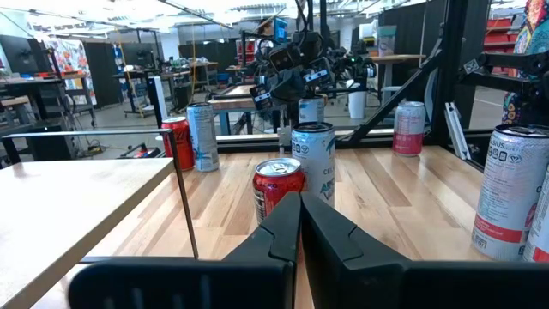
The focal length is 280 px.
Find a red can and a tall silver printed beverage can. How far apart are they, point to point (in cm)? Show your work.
Red can: pixel (279, 178), depth: about 30.3 cm
Tall silver printed beverage can: pixel (199, 110), depth: about 62.2 cm
Difference across the image: about 21.7 cm
Depth difference = 62.2 - 30.3 = 31.9 cm
Total distance = sqrt(difference across the image^2 + depth difference^2) = sqrt(21.7^2 + 31.9^2) = 38.6 cm
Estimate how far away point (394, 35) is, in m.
4.073
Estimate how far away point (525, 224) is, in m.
0.304
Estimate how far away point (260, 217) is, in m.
0.330
